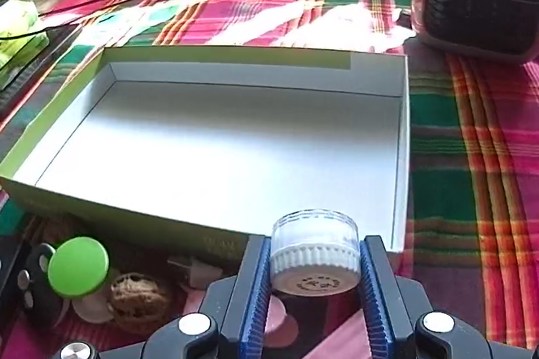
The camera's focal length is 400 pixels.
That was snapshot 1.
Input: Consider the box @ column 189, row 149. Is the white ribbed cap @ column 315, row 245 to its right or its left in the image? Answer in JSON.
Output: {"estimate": "right"}
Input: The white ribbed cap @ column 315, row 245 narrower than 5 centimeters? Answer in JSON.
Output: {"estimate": true}
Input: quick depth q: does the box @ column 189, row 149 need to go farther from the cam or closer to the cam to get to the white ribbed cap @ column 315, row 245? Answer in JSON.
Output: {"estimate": "closer"}
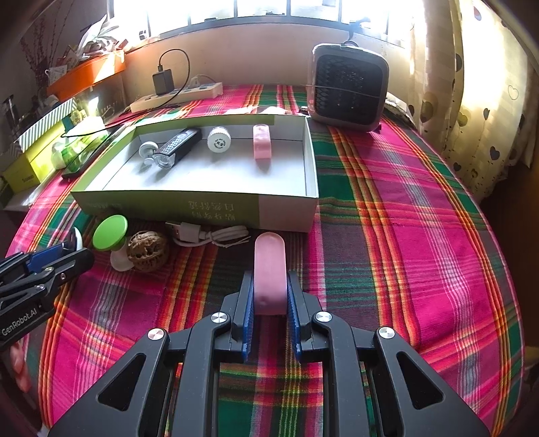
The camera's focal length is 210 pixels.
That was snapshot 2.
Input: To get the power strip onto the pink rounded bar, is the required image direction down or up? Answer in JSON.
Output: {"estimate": "down"}
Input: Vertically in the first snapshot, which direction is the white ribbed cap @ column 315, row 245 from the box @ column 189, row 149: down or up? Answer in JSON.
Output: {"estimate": "down"}
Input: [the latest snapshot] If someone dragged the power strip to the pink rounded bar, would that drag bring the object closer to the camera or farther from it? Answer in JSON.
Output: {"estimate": "closer"}
